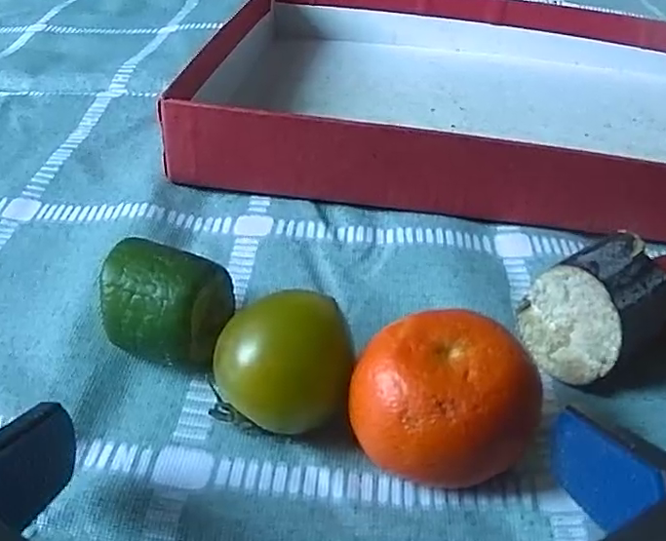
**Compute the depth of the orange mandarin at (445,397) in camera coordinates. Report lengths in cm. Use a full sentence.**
Relative to the camera, the orange mandarin at (445,397) sits at a depth of 15 centimetres.

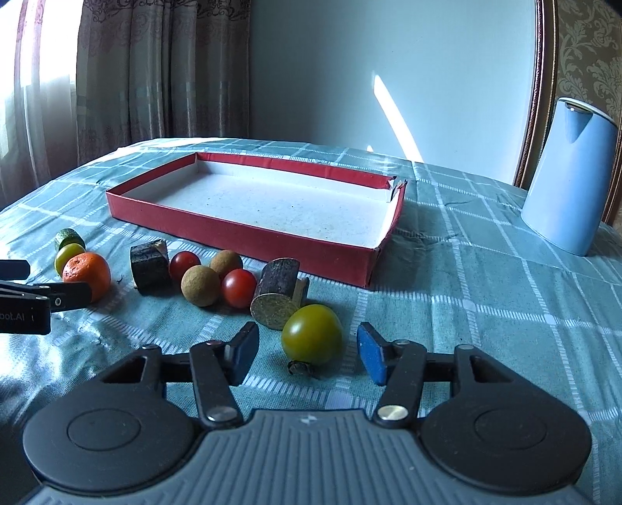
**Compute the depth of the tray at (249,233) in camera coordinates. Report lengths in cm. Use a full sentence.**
Relative to the camera, the tray at (249,233) sits at a depth of 23 centimetres.

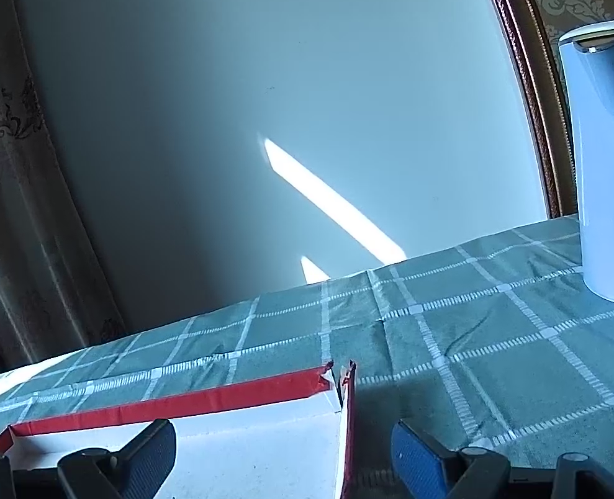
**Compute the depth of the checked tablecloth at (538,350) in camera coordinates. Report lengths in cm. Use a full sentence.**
Relative to the camera, the checked tablecloth at (538,350) sits at a depth of 30 centimetres.

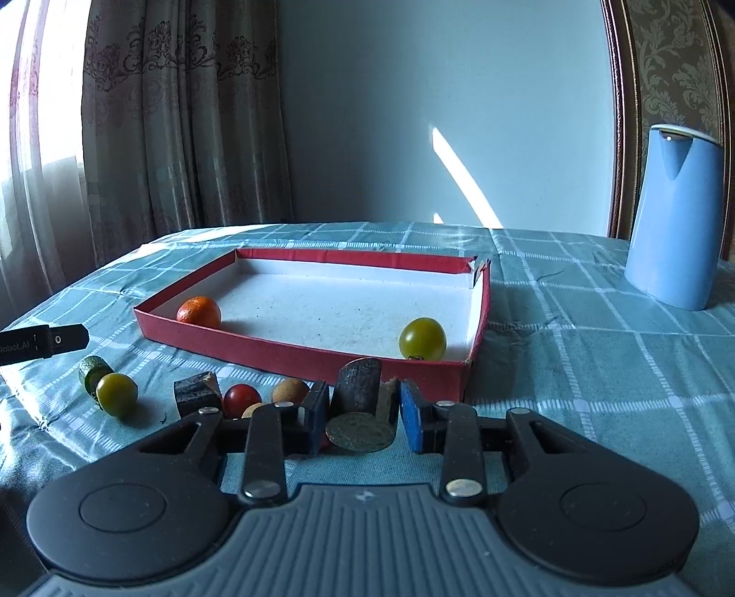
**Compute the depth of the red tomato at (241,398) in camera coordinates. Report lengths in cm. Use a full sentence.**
Relative to the camera, the red tomato at (241,398) sits at a depth of 20 centimetres.

